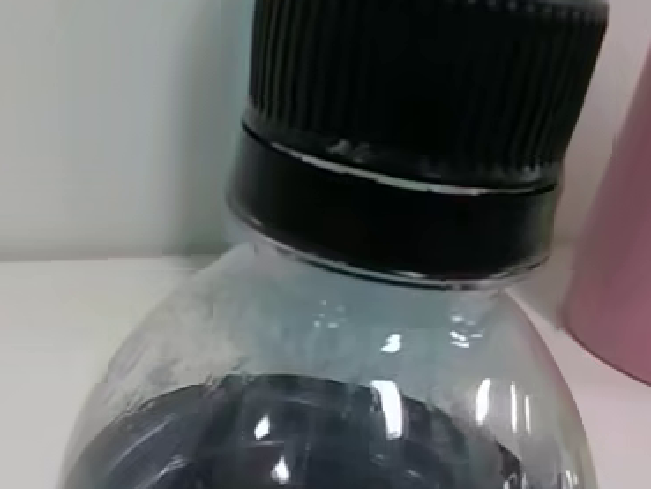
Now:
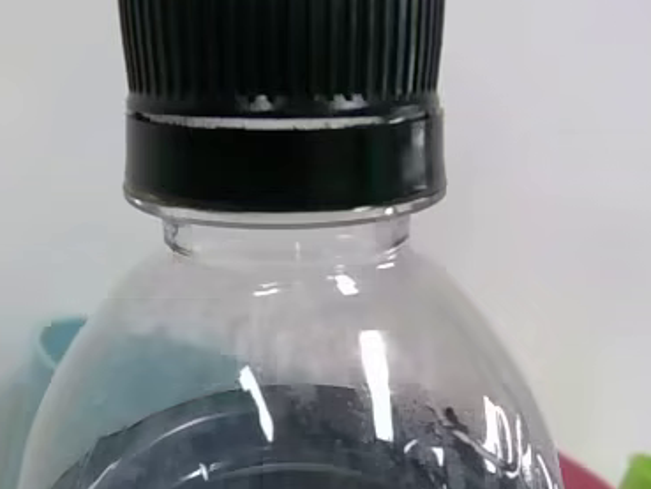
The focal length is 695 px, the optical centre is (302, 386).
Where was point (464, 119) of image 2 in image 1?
out of view
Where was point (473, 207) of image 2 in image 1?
out of view
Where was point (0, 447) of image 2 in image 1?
[220, 61]
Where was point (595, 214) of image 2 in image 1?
out of view
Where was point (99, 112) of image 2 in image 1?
out of view
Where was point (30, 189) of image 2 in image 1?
out of view
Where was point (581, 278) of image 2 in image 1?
out of view
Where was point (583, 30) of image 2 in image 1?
out of view
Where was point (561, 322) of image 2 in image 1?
out of view
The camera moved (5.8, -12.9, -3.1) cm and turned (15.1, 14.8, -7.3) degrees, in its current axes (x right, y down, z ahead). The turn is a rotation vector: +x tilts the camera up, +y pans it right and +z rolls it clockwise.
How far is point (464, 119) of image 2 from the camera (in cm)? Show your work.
In image 1: out of view, so can't triangulate
Depth ≈ 50.3 cm
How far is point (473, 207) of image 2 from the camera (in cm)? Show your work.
In image 1: out of view, so can't triangulate
Depth ≈ 53.8 cm
